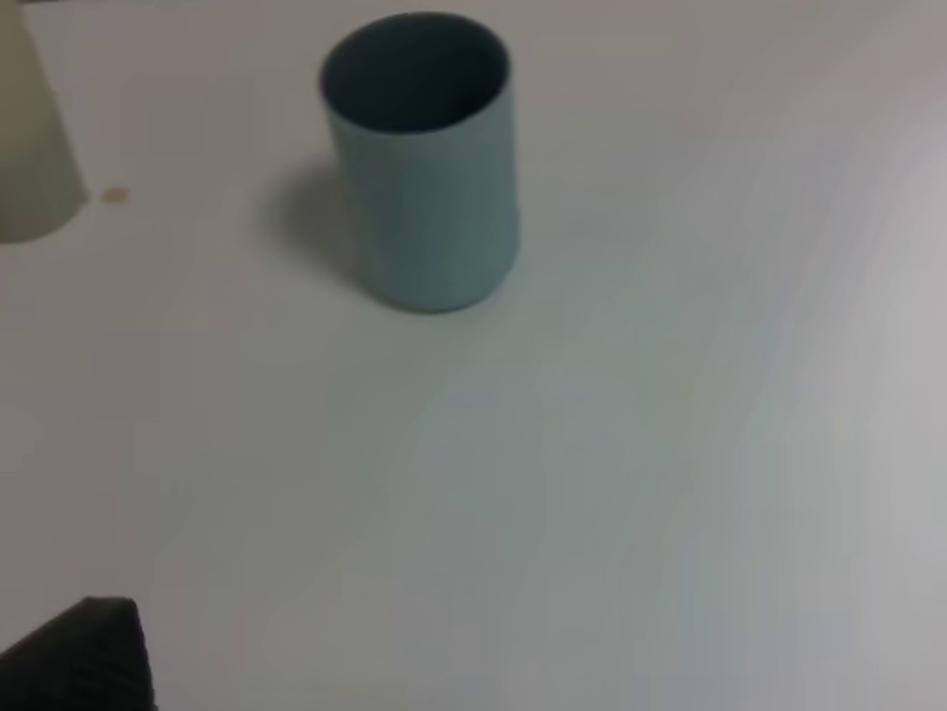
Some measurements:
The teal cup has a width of 6.7 centimetres.
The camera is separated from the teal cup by 38.1 centimetres.
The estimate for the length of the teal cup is 11.3 centimetres.
